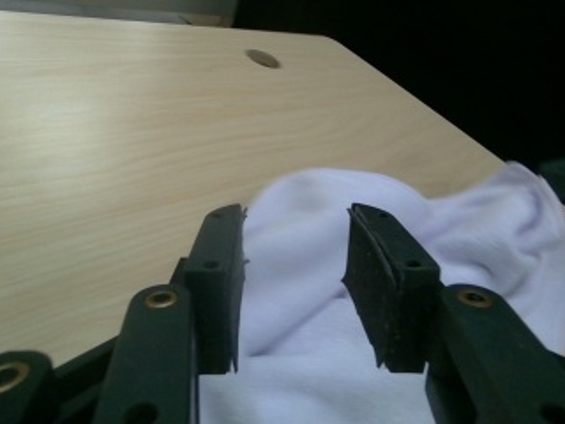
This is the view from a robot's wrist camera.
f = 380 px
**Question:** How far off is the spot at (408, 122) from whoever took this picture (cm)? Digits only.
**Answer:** 54.4

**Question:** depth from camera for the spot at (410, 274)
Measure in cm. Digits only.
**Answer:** 7.2

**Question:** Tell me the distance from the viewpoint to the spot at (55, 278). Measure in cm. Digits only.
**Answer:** 19.5

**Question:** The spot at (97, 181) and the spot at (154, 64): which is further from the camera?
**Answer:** spot at (154, 64)

